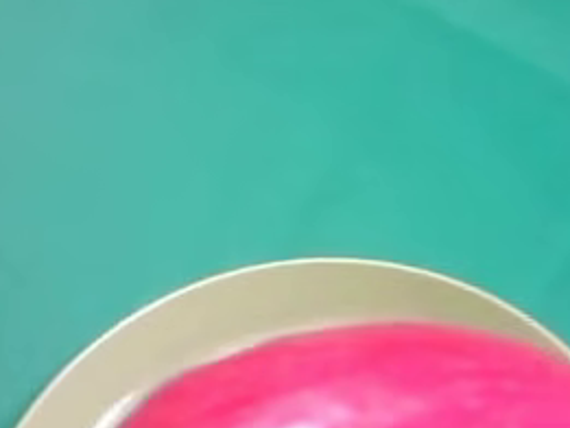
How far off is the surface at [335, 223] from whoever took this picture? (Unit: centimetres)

41.5 cm

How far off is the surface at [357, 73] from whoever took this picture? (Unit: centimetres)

46.0 cm

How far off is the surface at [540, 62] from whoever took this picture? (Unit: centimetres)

46.2 cm

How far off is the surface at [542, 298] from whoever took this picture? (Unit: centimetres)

39.5 cm

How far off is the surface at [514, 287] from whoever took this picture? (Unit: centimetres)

39.8 cm

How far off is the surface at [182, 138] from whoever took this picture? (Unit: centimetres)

44.1 cm

